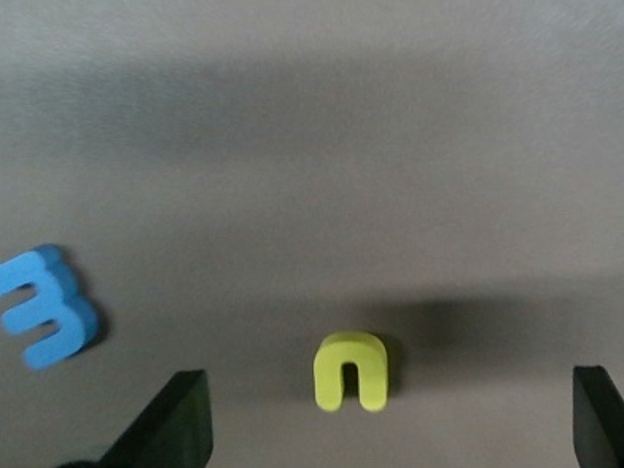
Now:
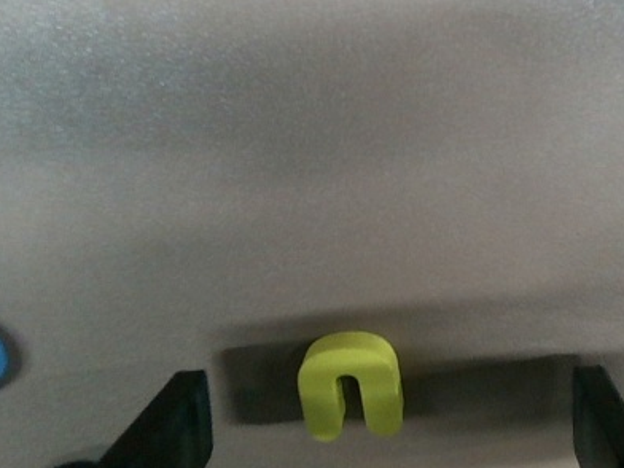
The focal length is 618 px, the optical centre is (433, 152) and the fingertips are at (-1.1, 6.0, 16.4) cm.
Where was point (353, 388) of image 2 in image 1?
[353, 372]
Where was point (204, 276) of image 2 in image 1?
[255, 271]
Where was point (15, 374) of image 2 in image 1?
[103, 338]
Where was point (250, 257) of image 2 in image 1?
[285, 253]
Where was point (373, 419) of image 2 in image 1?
[365, 397]
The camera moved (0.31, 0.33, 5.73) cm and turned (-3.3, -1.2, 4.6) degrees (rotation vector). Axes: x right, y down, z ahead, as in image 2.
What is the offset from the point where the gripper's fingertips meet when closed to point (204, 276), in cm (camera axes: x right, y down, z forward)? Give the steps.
In image 1: (255, 271)
Lens distortion: small
Without the rotation = (255, 271) rotated by (3.3, 1.2, -4.6) degrees = (279, 247)
Disparity in x = 279 - 204 = 75 px
Pixels from centre = 279 - 433 = -154 px
Depth = (focal length * move right - pixels from centre * move ahead) / disparity = (618 * 0.31 - (-154) * 5.73) / 75 = (191.58 - (-882.42)) / 75 = 1074 / 75 = 14.3 cm
Right of the camera = (x - centre x) * depth / focal length = (204 - 433) * 14.3 / 618 = -5.3 cm
Down from the camera = (y - centre y) * depth / focal length = (276 - 152) * 14.3 / 618 = 2.9 cm
From the fingertips = (right, down, depth) - fingertips = (-5.3, 2.9, 14.3) - (-1.1, 6.0, 16.4) = (-4.2, -3.1, -2.1) cm
If I closed now, would that point be between the fingertips? no
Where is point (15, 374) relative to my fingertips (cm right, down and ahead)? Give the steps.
In image 1: (103, 338)
Lens distortion: small
Without the rotation = (103, 338) rotated by (3.3, 1.2, -4.6) degrees = (139, 323)
Disparity in x = 139 - 15 = 124 px
Pixels from centre = 139 - 433 = -294 px
Depth = (focal length * move right - pixels from centre * move ahead) / disparity = (618 * 0.31 - (-294) * 5.73) / 124 = (191.58 - (-1684.62)) / 124 = 1876.2 / 124 = 15.1 cm
Right of the camera ≈ -10.4 cm
Down from the camera ≈ 5.5 cm
From the fingertips = (right, down, depth) - fingertips = (-10.4, 5.5, 15.1) - (-1.1, 6.0, 16.4) = (-9.3, -0.5, -1.3) cm
If I closed now, would that point be between the fingertips? no
